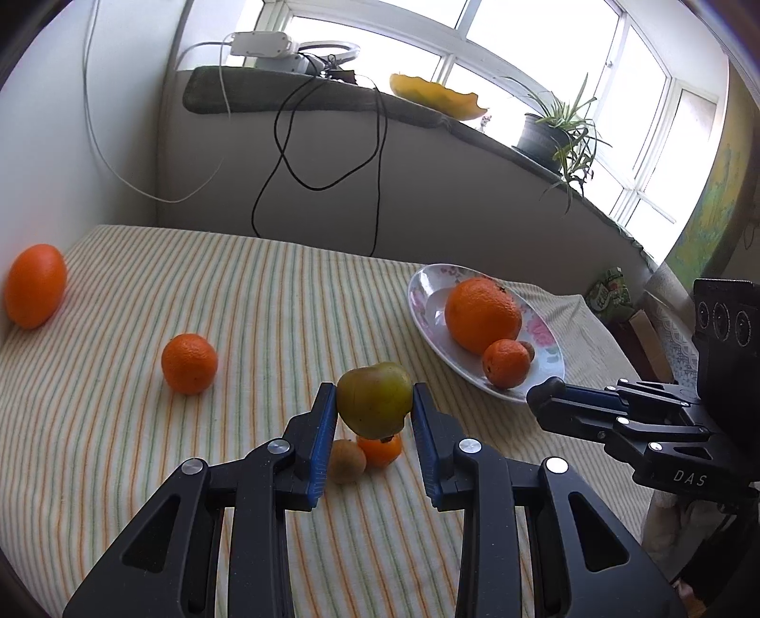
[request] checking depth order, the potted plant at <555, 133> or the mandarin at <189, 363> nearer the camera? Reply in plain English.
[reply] Comparing the potted plant at <555, 133> with the mandarin at <189, 363>, the nearer to the camera is the mandarin.
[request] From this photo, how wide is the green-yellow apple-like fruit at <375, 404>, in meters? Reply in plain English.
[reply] The real-world width of the green-yellow apple-like fruit at <375, 404> is close to 0.030 meters.
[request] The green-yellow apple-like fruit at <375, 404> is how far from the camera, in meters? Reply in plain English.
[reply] In camera coordinates, the green-yellow apple-like fruit at <375, 404> has a depth of 0.106 meters.
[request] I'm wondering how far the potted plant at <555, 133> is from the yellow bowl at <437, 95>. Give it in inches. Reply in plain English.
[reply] The Euclidean distance from the yellow bowl at <437, 95> to the potted plant at <555, 133> measures 10.8 inches.
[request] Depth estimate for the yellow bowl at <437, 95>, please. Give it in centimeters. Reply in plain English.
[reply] From the viewpoint of this photo, the yellow bowl at <437, 95> is 39.4 centimeters away.
